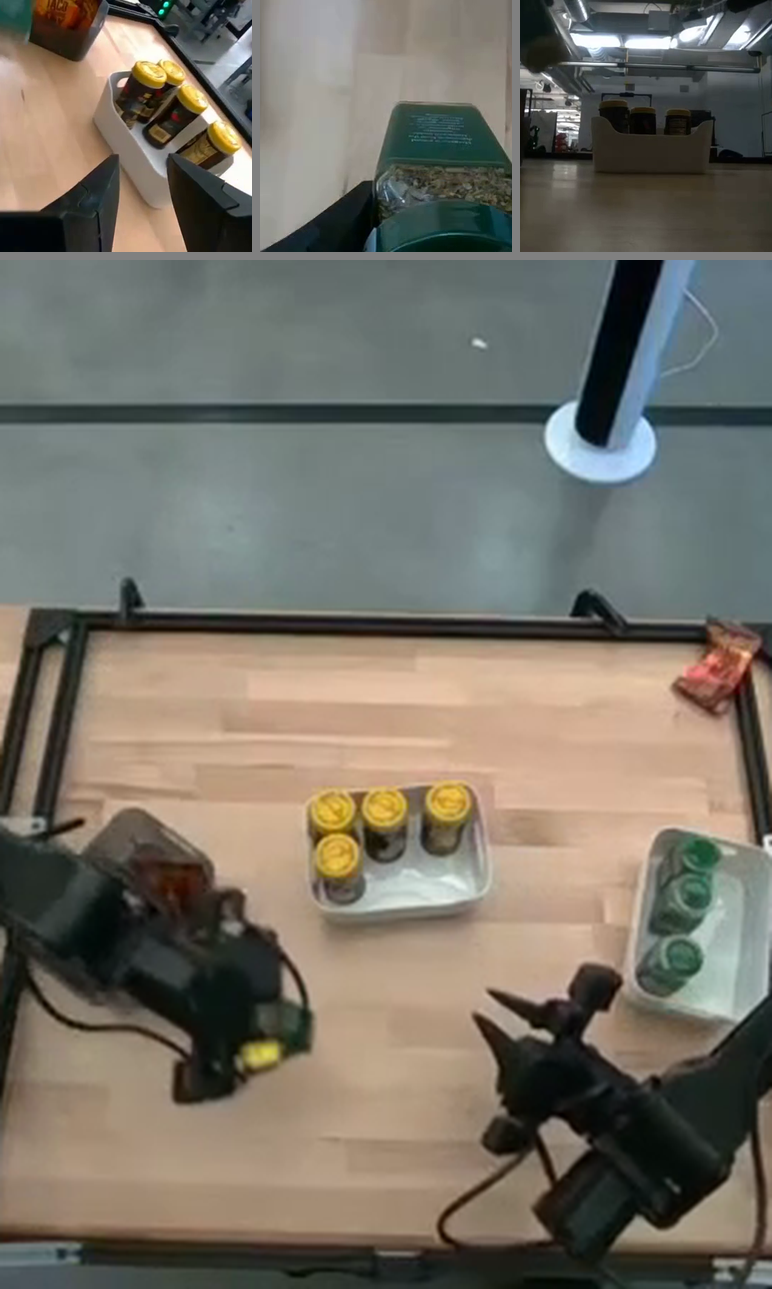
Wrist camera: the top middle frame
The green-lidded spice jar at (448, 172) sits 8.6 cm from the camera.
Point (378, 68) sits 29.3 cm from the camera.
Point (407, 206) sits 8.0 cm from the camera.
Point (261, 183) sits 26.9 cm from the camera.
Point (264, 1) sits 29.6 cm from the camera.
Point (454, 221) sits 6.7 cm from the camera.
